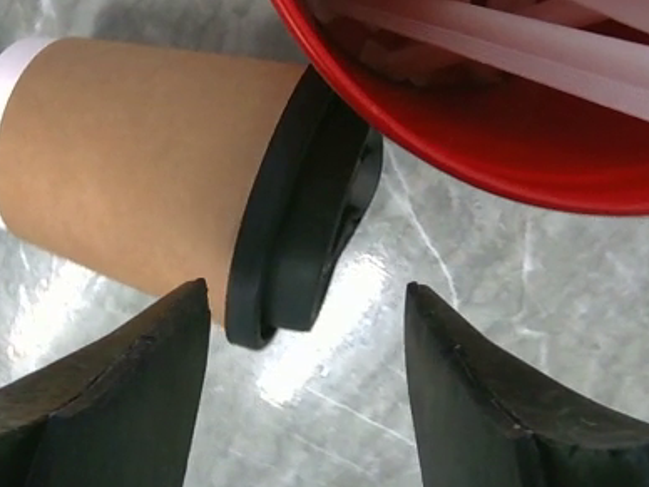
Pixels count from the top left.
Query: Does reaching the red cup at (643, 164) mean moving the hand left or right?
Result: Right.
